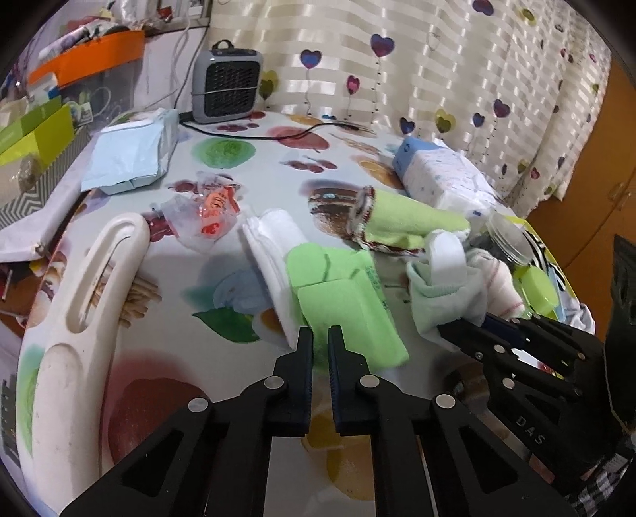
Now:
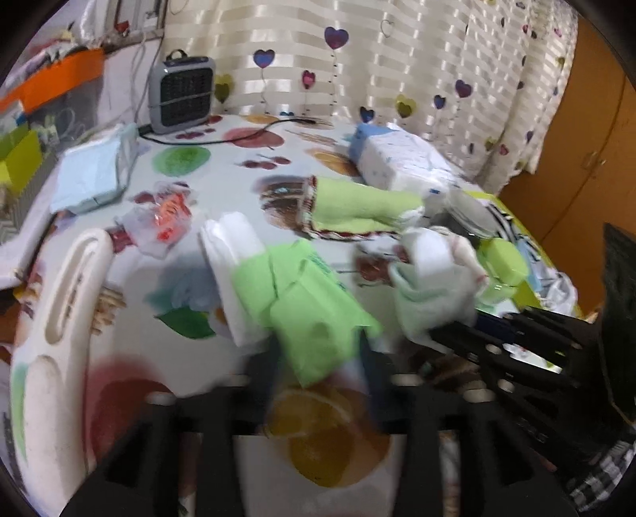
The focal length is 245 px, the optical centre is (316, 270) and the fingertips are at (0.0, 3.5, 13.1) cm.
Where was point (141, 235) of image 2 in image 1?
[183, 226]
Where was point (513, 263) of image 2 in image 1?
[545, 292]
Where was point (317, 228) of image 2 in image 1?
[368, 239]
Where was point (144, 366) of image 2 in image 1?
[177, 366]
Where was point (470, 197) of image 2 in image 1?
[510, 222]
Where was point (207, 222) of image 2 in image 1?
[251, 220]
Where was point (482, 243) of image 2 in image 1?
[517, 270]
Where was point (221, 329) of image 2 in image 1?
[267, 335]
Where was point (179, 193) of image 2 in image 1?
[228, 186]
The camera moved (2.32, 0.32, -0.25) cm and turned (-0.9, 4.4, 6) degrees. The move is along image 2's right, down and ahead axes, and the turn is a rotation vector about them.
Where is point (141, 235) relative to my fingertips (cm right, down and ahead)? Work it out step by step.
Same point in image 1: (183, 226)
Lens distortion: too large to triangulate
Estimated depth ≈ 15.9 cm
Right of the camera ≈ -14.1 cm
Down from the camera ≈ -2.8 cm
From the fingertips = (right, down, depth) - fingertips = (-14.1, -2.8, 15.9) - (0.0, 3.5, 13.1) = (-14.1, -6.3, 2.8) cm
Between the fingers? no
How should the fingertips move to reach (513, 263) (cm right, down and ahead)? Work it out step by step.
Same point in image 1: (545, 292)
Lens distortion: too large to triangulate
Estimated depth ≈ 17.1 cm
Right of the camera ≈ 18.0 cm
Down from the camera ≈ -0.6 cm
From the fingertips = (right, down, depth) - fingertips = (18.0, -0.6, 17.1) - (0.0, 3.5, 13.1) = (18.0, -4.1, 4.0) cm
Between the fingers? no
